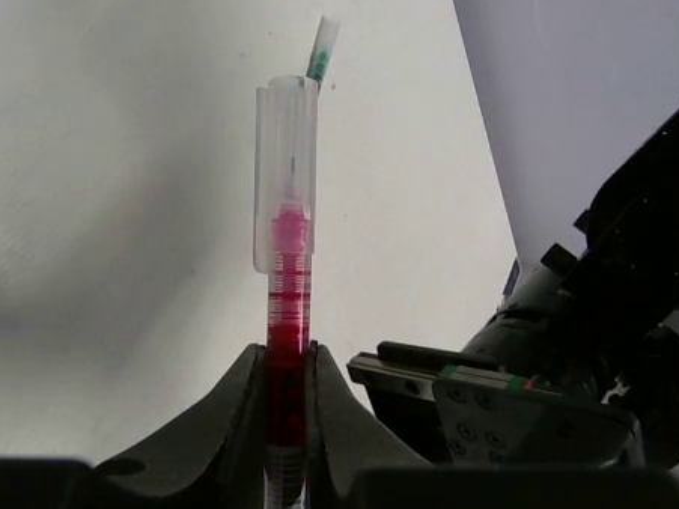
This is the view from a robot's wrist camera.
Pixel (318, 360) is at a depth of 5.1 in.
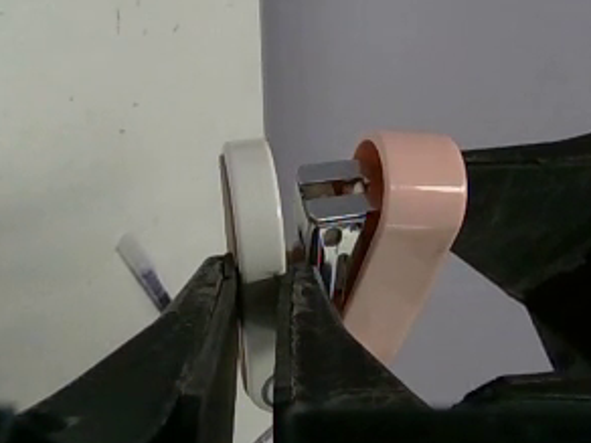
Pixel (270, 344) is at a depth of 5.6 in.
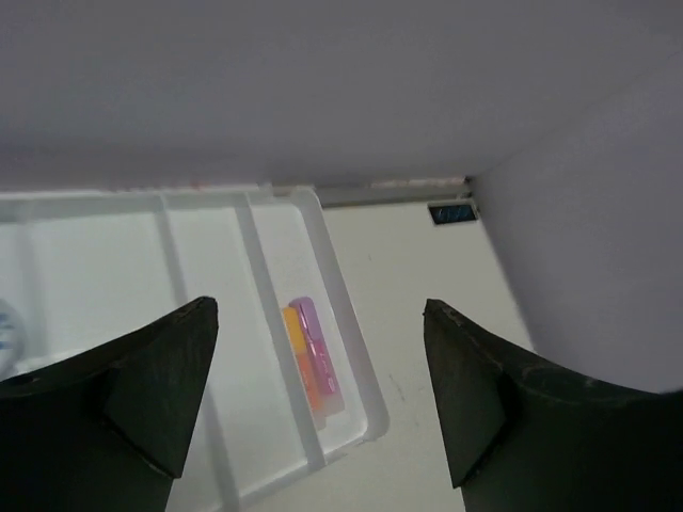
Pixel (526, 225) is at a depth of 26.6 in.
